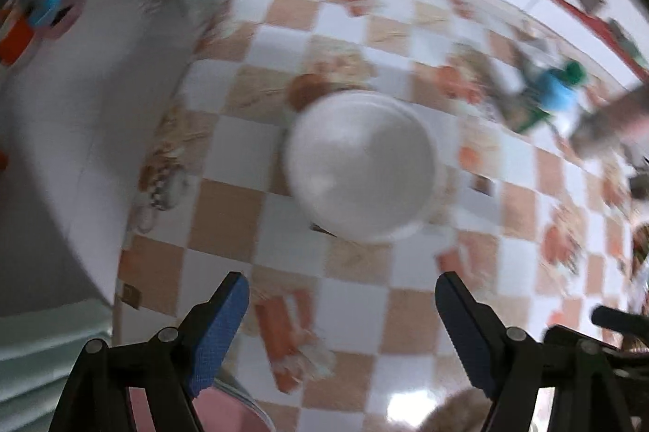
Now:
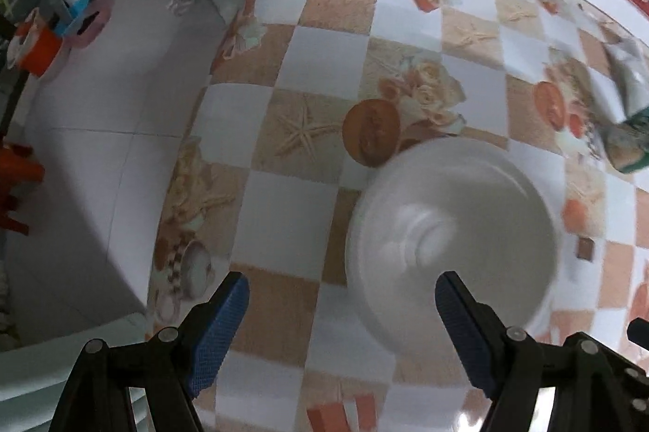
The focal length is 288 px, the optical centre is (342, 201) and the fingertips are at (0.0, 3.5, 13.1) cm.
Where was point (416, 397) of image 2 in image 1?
[346, 293]
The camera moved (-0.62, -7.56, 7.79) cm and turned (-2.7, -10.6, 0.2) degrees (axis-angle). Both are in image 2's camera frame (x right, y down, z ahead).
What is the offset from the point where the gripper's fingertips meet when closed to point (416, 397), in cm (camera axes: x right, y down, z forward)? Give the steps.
Same point in image 1: (346, 293)
Lens distortion: too large to triangulate
Estimated depth ~ 17.5 cm
Right of the camera ~ 5.6 cm
Down from the camera ~ 14.8 cm
From the fingertips = (right, down, depth) - fingertips = (5.6, 14.8, 17.5) - (0.0, 3.5, 13.1) = (5.6, 11.3, 4.4) cm
Would the fingertips close on that exact spot? no
